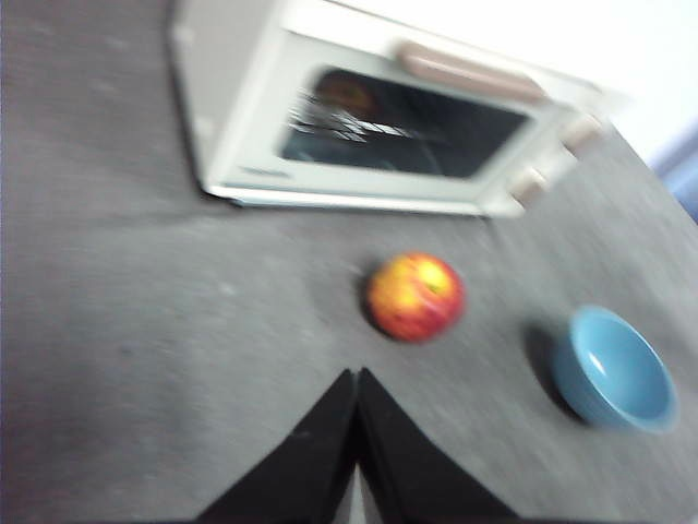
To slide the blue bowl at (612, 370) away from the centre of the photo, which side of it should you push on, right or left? Left.
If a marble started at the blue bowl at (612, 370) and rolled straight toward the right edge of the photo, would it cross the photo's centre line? No.
